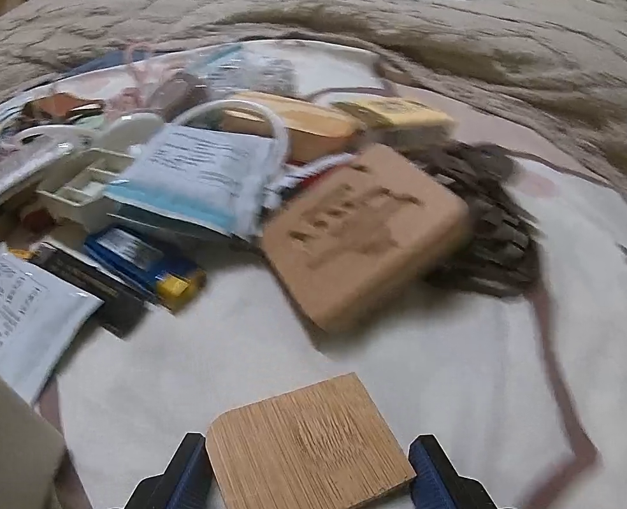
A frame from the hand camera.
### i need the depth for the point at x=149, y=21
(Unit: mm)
about 559mm

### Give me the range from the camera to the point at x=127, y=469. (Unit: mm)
about 103mm

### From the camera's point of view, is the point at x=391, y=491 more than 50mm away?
yes

